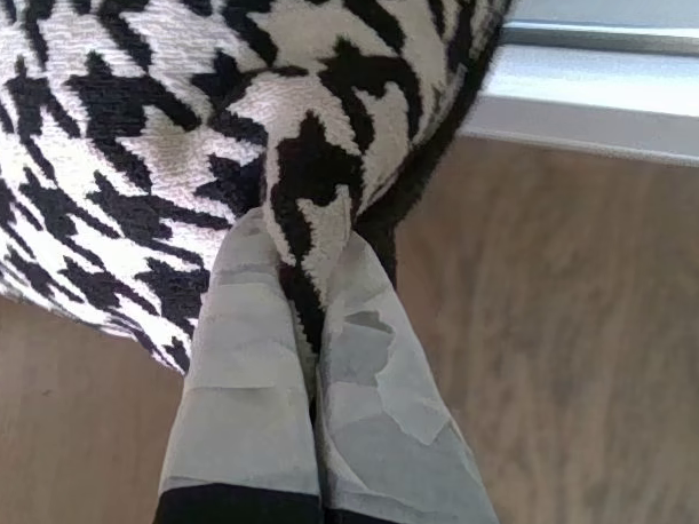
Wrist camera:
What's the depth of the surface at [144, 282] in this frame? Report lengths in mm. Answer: It's 146 mm away.
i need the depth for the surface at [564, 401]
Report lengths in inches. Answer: 13.5 in from the camera.
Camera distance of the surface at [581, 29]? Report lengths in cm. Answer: It's about 26.6 cm away.
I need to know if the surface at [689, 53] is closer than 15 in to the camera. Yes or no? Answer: Yes
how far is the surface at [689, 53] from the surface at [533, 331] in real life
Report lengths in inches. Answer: Roughly 5.2 in in a straight line.
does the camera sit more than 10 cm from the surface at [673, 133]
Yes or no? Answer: Yes
